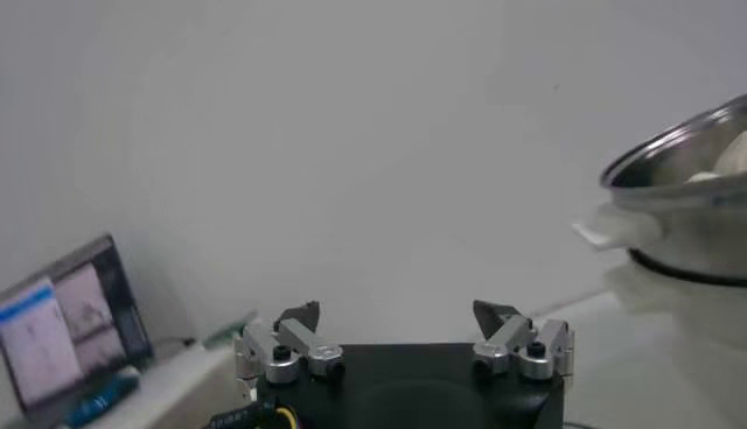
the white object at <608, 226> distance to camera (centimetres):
29.9
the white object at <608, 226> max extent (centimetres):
7.2
